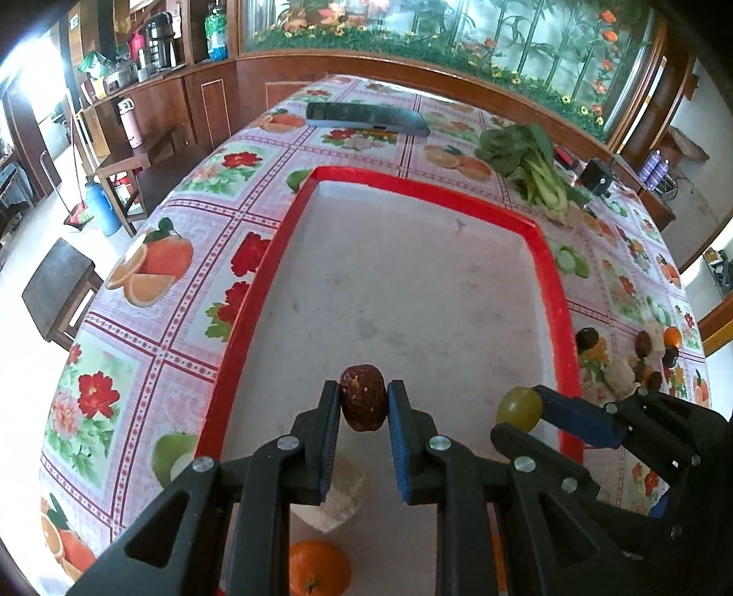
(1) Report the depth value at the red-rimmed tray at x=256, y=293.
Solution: That's 0.145 metres.
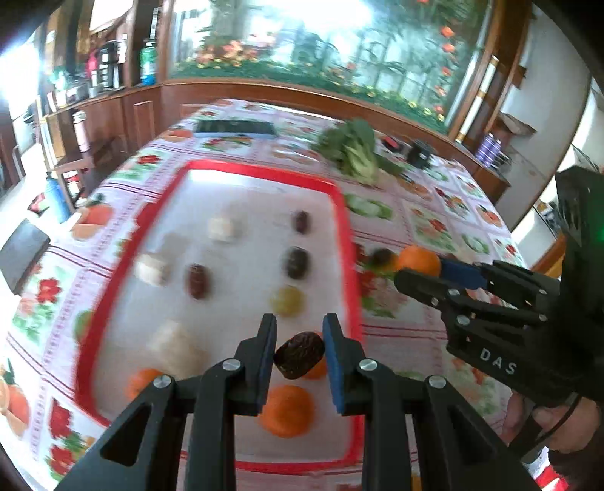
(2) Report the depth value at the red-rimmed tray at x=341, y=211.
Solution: That's 0.246 metres.
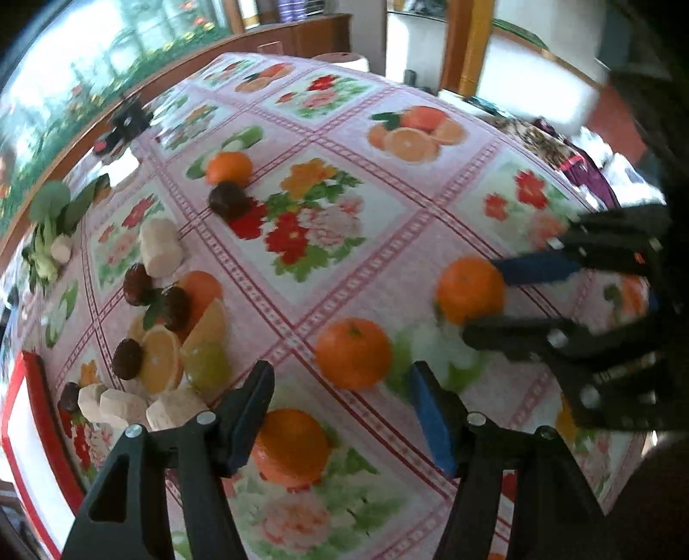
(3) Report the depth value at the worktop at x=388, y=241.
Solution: That's 0.154 metres.
